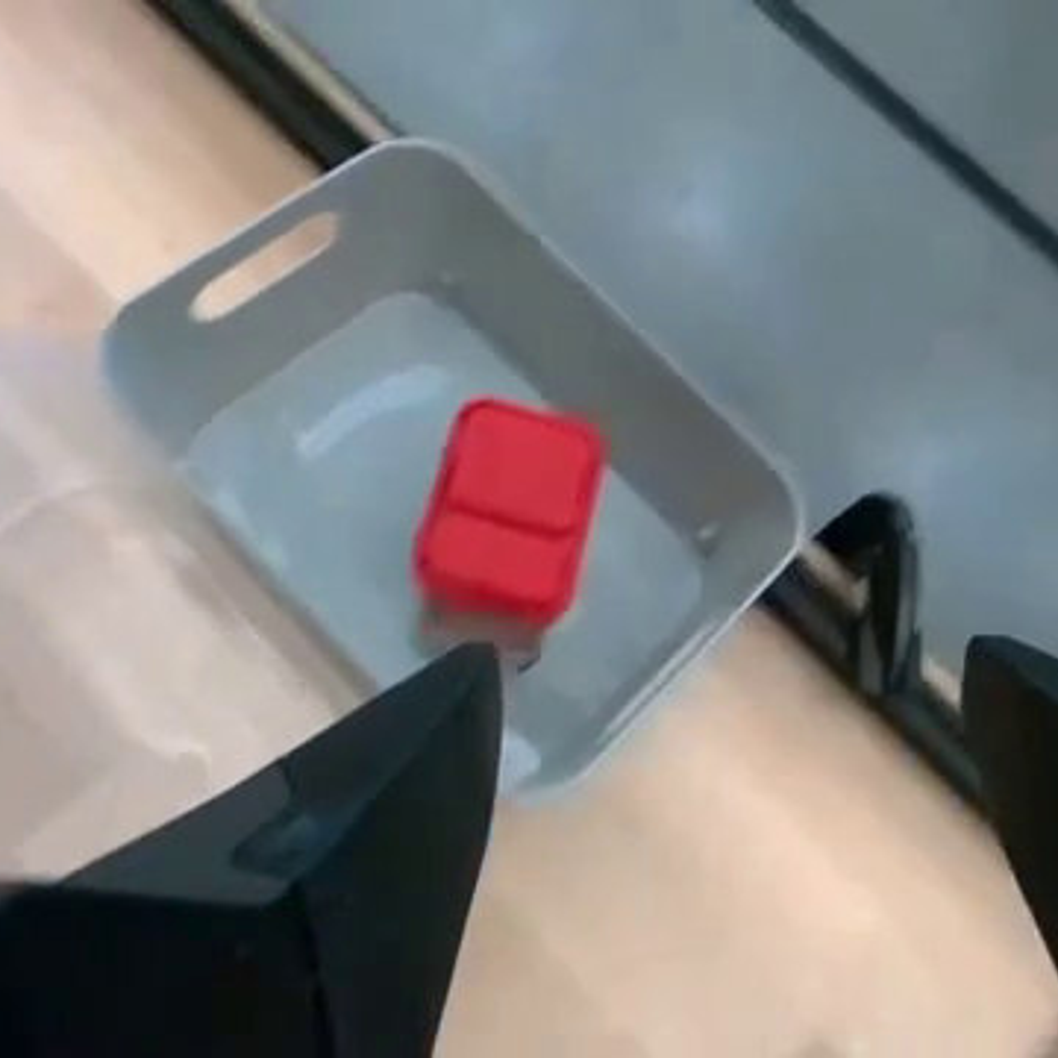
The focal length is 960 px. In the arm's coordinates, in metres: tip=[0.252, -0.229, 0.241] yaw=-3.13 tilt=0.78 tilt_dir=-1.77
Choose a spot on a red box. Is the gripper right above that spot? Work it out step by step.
Red box: pixel (501, 542)
Spot straight below the gripper: (516, 857)
Offset right in the picture ≈ -0.017 m
Offset up in the picture ≈ 0.079 m
Picture right, in the arm's axes = (cos(yaw), sin(yaw)) = (cos(-3.13), sin(-3.13)) = (-1.000, -0.012)
Picture up, in the arm's axes = (-sin(yaw), cos(yaw)) = (0.012, -1.000)
Move = offset right × picture right + offset up × picture up = -0.017 × (-1.000, -0.012) + 0.079 × (0.012, -1.000) = (0.018, -0.079) m
Target = tip + move = (0.252, -0.229) + (0.018, -0.079) = (0.270, -0.308) m
Distance to move = √(0.018² + (-0.079)²) = 0.081 m
Lined up (within 0.02 m)? 0.081 ≥ 0.02, so no
